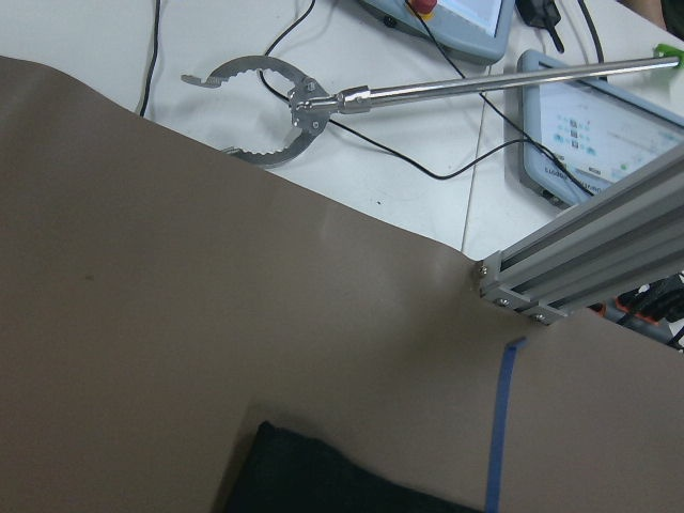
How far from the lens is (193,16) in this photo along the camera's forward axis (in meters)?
0.528

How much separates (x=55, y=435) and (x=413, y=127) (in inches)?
18.24

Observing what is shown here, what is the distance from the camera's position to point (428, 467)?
312 mm

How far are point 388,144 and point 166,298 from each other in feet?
1.099

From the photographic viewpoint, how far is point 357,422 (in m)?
0.307

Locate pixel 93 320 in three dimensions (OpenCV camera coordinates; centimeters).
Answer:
(-13.8, 3.4, 27.6)

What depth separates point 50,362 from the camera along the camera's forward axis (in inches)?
10.26

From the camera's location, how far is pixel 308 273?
1.093 feet

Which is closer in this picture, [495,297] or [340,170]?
[495,297]

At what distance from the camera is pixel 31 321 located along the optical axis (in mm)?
265

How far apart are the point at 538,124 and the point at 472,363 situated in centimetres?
37.9

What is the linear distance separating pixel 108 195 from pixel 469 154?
1.371ft

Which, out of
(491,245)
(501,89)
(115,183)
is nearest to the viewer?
(115,183)

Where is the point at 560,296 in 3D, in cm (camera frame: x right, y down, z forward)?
(15.2, 2.6, 34.7)

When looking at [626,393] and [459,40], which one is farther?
[459,40]

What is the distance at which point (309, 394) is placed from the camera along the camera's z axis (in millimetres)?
302

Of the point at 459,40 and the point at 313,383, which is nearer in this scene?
the point at 313,383

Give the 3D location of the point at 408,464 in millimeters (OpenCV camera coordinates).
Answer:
(41, 127, 308)

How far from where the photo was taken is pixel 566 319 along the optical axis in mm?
397

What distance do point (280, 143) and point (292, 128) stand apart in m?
0.023

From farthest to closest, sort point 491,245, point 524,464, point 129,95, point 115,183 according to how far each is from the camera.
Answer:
point 491,245 > point 129,95 > point 524,464 > point 115,183

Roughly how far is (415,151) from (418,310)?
26.4 cm

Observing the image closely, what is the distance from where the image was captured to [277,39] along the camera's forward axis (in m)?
0.551
